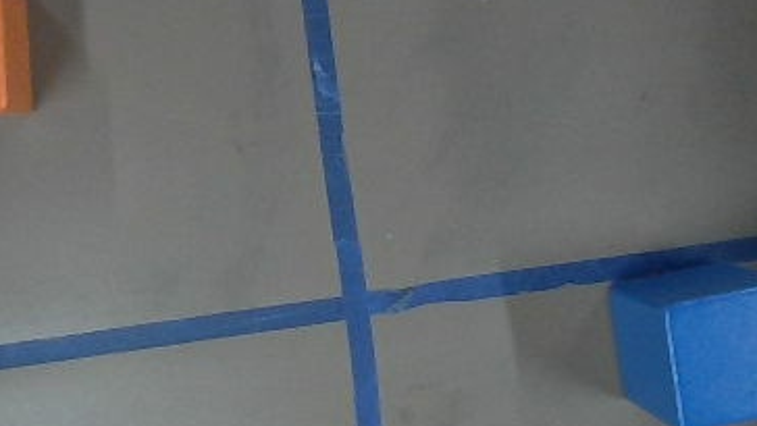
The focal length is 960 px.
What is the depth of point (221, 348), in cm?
38.2
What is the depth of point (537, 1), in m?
0.37
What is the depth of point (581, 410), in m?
0.39
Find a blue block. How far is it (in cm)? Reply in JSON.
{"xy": [708, 337], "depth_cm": 34.2}
